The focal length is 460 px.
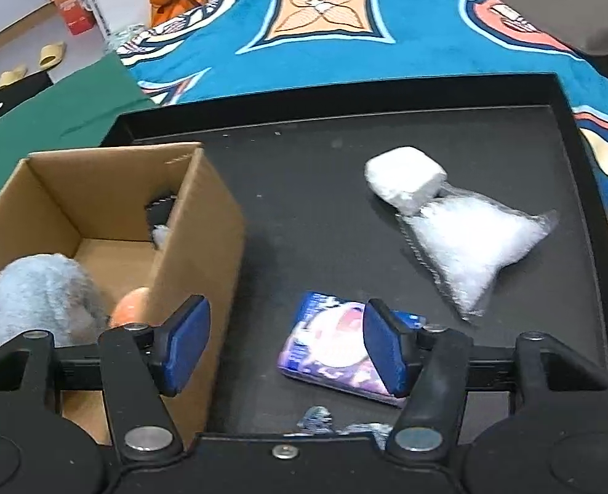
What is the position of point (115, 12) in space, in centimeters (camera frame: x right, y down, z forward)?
(-61.5, -75.2, 125.8)

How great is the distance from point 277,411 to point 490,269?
0.14m

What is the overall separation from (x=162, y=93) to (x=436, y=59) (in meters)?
0.30

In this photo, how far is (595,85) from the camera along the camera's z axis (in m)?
0.32

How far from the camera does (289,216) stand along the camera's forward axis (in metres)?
0.32

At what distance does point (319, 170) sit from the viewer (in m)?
0.34

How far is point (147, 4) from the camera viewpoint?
4.217 feet

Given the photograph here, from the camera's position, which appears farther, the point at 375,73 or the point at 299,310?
the point at 375,73

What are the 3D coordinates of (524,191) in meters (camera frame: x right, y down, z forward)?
(0.152, -0.035, 0.289)

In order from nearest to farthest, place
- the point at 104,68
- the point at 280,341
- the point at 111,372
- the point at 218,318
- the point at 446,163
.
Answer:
the point at 111,372
the point at 218,318
the point at 280,341
the point at 446,163
the point at 104,68

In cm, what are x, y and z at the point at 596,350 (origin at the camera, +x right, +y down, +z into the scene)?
(16.9, 6.5, 22.2)

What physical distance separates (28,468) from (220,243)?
21.1 cm

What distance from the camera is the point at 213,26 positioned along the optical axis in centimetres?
52.3

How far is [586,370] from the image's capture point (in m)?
0.08

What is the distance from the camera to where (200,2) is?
1.20 m

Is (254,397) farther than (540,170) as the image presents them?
No

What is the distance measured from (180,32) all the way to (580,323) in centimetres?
56.4

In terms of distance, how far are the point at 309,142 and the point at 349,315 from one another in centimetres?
16.5

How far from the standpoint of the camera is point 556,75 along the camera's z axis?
29.6cm

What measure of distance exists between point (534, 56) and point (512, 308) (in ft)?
0.83

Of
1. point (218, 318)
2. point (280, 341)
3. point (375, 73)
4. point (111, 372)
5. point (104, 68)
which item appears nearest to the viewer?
point (111, 372)

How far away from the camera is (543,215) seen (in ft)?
0.91
